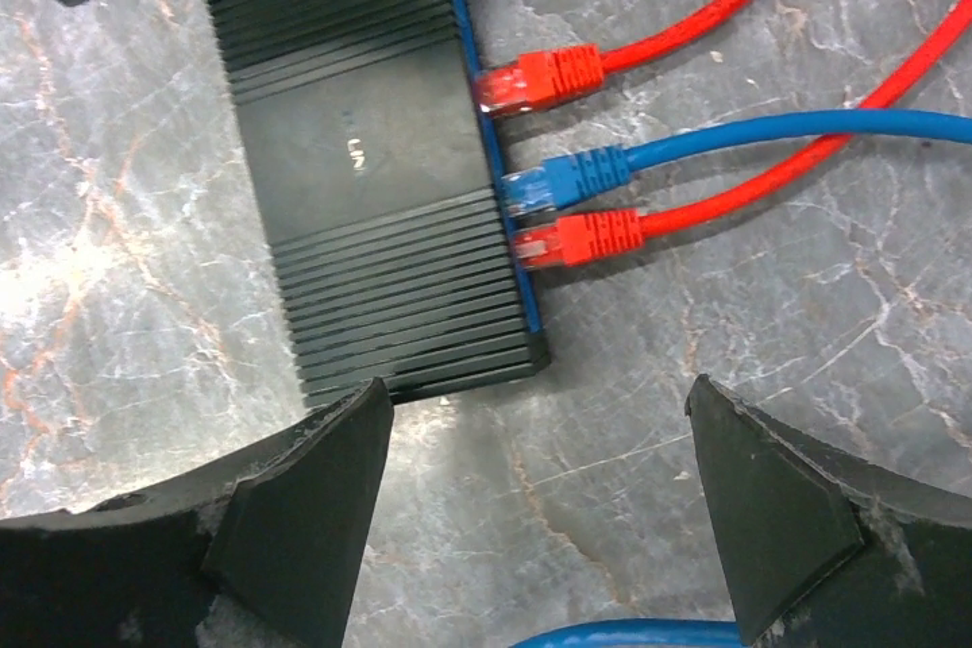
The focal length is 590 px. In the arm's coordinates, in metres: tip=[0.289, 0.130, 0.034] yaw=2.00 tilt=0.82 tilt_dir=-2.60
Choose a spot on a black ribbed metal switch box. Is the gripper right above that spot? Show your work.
Black ribbed metal switch box: pixel (367, 135)
Where the gripper would land: (550, 374)
Error right in the image ~ -0.046 m
Error up in the image ~ 0.066 m
Image right, in the arm's axes = (cos(yaw), sin(yaw)) = (cos(2.00), sin(2.00)) = (-0.416, 0.909)
Image up, in the arm's axes = (-sin(yaw), cos(yaw)) = (-0.909, -0.416)
Move = error right * image right + error up * image up = -0.046 * (-0.416, 0.909) + 0.066 * (-0.909, -0.416) = (-0.041, -0.069) m
Goal = tip + move = (0.289, 0.130) + (-0.041, -0.069) = (0.248, 0.061) m
Distance to move = sqrt((-0.041)**2 + (-0.069)**2) = 0.080 m
Lined up (within 0.02 m)? 0.080 >= 0.02, so no
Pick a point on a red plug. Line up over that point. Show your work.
Red plug: pixel (550, 77)
Where the gripper would land: (550, 374)
Error right in the image ~ 0.002 m
Error up in the image ~ 0.083 m
Image right, in the arm's axes = (cos(yaw), sin(yaw)) = (cos(2.00), sin(2.00)) = (-0.416, 0.909)
Image up, in the arm's axes = (-sin(yaw), cos(yaw)) = (-0.909, -0.416)
Move = error right * image right + error up * image up = 0.002 * (-0.416, 0.909) + 0.083 * (-0.909, -0.416) = (-0.076, -0.033) m
Goal = tip + move = (0.289, 0.130) + (-0.076, -0.033) = (0.213, 0.097) m
Distance to move = sqrt((-0.076)**2 + (-0.033)**2) = 0.083 m
Already lined up (within 0.02 m)? 0.083 >= 0.02, so no
